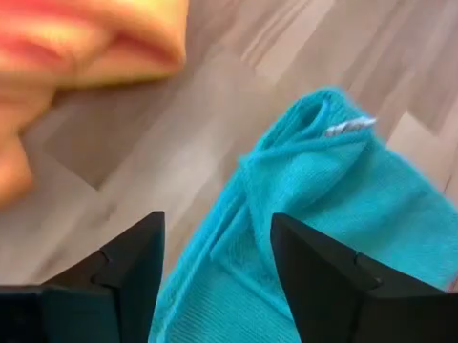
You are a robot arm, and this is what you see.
**After exchanging the two side halves of this picture, would the left half contain the part of the teal cloth seen at (332,180)?
(A) yes (B) no**
A

**To move the teal cloth seen at (332,180) away from the middle of the image, do I slide it right or left?
(A) right (B) left**
A

